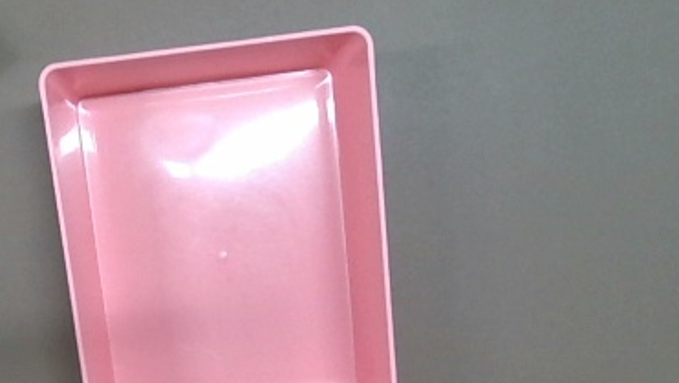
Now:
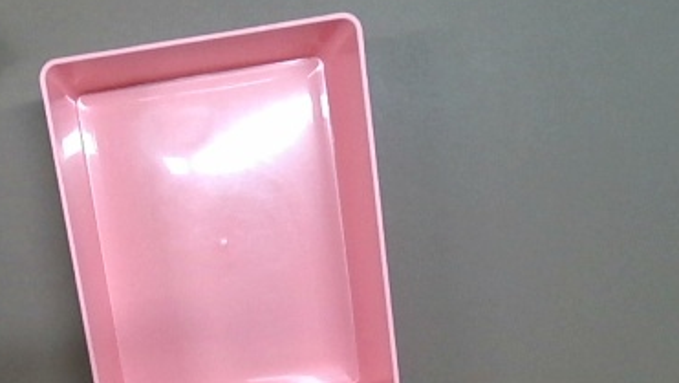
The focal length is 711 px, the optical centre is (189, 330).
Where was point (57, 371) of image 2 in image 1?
[49, 380]
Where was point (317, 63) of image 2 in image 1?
[325, 75]
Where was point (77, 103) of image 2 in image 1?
[77, 107]
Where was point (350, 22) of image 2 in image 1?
[360, 36]
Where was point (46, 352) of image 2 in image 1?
[38, 361]
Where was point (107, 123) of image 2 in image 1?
[107, 129]
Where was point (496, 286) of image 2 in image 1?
[501, 309]
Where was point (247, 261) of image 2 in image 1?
[247, 275]
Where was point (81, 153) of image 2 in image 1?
[79, 158]
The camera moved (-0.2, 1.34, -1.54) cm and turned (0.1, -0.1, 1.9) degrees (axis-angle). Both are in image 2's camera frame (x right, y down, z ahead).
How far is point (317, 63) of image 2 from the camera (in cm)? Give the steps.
In image 1: (325, 75)
Lens distortion: small
Corrected for the turn = (325, 75) rotated by (-0.1, 0.1, -1.9) degrees = (318, 72)
Disparity in y = 72 - 63 = 9 px, too small to triangulate
Estimated depth: about 60.7 cm
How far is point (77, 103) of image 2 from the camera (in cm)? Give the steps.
In image 1: (77, 107)
Lens distortion: small
Corrected for the turn = (77, 107) rotated by (-0.1, 0.1, -1.9) degrees = (71, 112)
Disparity in y = 112 - 103 = 9 px, too small to triangulate
Estimated depth: about 61.6 cm
